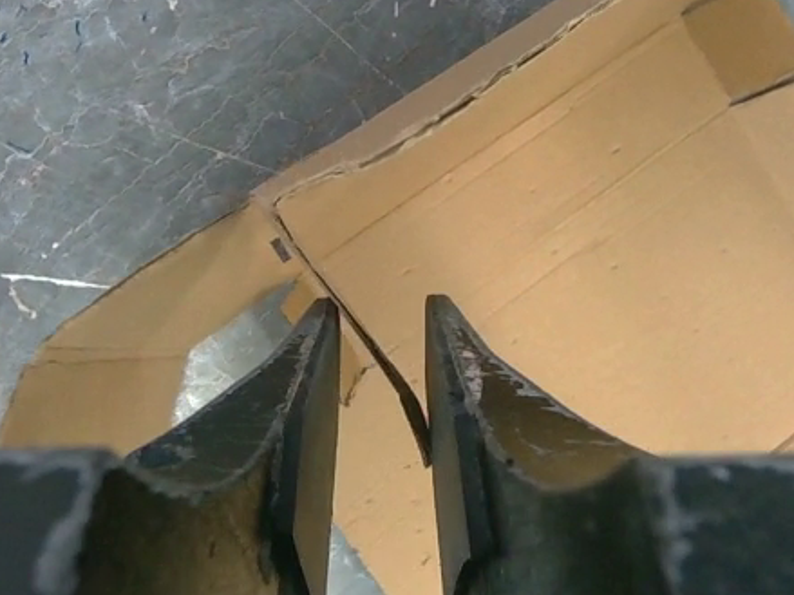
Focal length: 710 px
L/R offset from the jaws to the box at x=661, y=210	154 millimetres to the right
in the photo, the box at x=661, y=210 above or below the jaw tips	above
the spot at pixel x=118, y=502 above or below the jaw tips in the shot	below
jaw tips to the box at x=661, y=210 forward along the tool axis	167 millimetres
